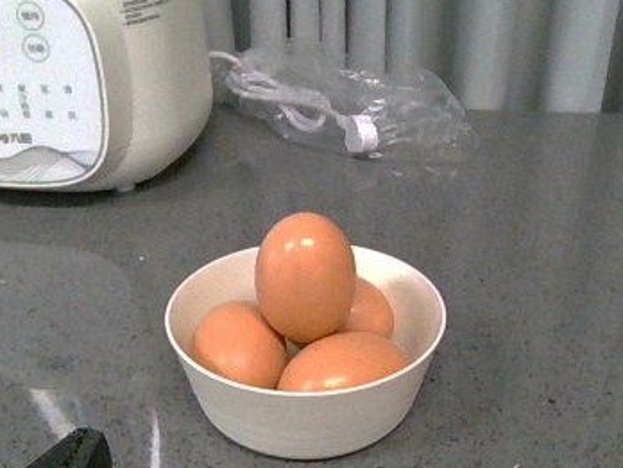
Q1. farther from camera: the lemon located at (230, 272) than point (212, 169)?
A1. No lemon in view, so I can't say.

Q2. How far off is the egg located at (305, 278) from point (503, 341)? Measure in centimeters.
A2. 13.0 cm.

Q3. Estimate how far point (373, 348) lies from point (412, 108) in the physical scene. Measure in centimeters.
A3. 34.6 cm.

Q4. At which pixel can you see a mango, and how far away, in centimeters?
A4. I don't see any mango in this image.

